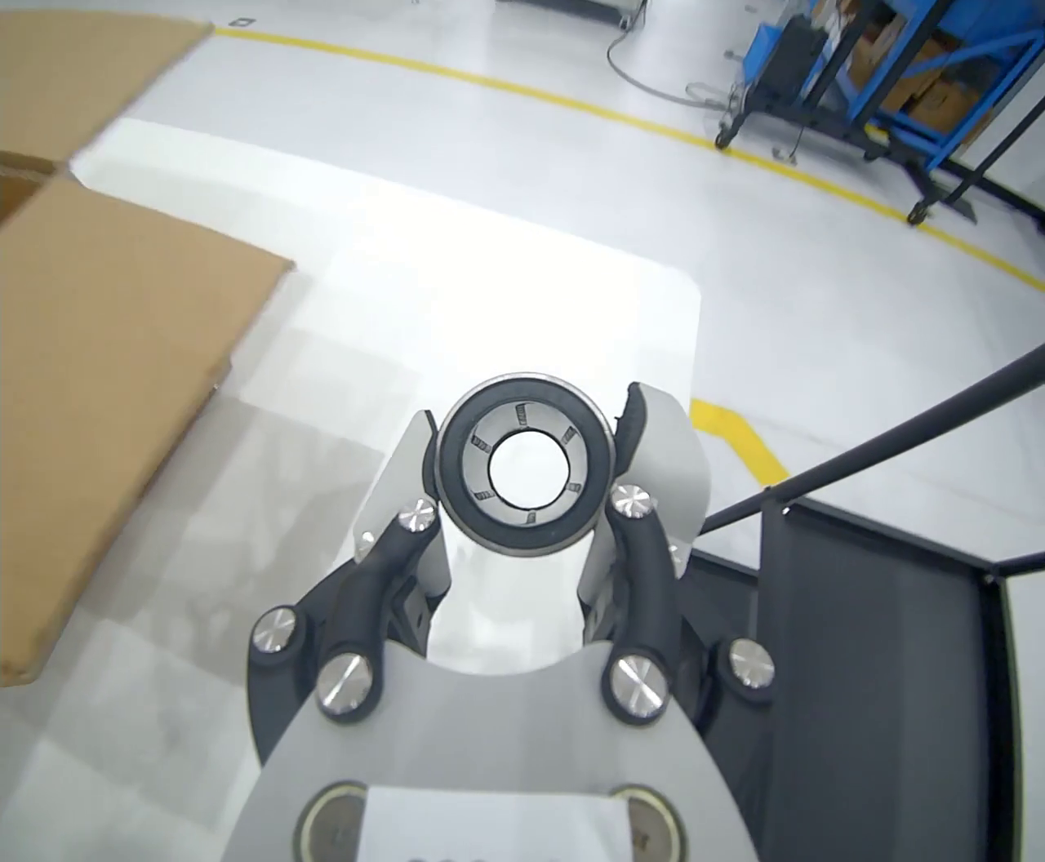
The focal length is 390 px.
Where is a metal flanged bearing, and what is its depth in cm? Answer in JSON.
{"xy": [502, 408], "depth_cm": 10.8}
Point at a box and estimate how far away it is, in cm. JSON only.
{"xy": [125, 306], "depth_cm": 12.8}
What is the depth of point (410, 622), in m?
0.082
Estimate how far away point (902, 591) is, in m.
0.483
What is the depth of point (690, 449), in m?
0.093
